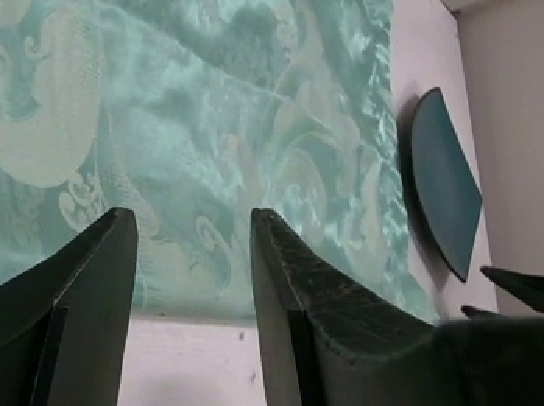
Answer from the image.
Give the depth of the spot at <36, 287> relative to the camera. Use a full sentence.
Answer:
The range from the camera to the spot at <36, 287> is 3.6 inches.
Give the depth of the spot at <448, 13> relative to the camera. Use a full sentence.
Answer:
The range from the camera to the spot at <448, 13> is 36.3 inches.
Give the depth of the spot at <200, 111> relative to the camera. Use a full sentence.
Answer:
The range from the camera to the spot at <200, 111> is 14.6 inches.
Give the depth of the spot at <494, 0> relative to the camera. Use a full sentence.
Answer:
The range from the camera to the spot at <494, 0> is 38.5 inches.
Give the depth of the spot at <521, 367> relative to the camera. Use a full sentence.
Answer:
The range from the camera to the spot at <521, 367> is 1.3 inches.
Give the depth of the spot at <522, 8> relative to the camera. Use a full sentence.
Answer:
The range from the camera to the spot at <522, 8> is 37.8 inches.
